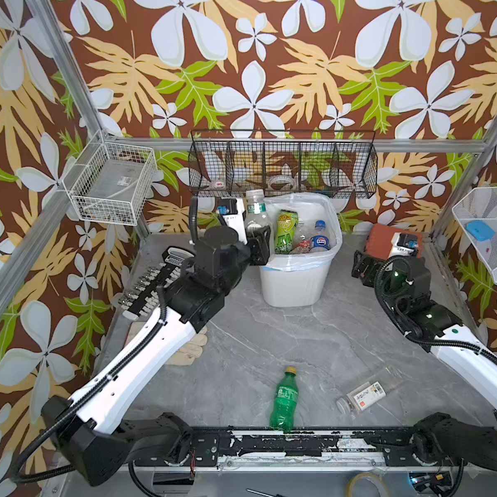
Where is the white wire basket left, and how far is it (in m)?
(110, 183), 0.863 m
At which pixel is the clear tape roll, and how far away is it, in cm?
(277, 182), 99.8 cm
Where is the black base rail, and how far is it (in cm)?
(427, 445), 66.2 cm
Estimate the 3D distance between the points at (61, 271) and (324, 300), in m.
0.765
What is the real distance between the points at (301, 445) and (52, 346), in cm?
66.9
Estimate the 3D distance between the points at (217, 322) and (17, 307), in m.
0.506
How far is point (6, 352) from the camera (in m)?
0.612
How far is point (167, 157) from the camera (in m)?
0.998
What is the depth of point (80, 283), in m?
0.858
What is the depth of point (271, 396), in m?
0.836
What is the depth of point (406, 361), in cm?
90.5
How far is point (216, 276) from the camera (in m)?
0.494
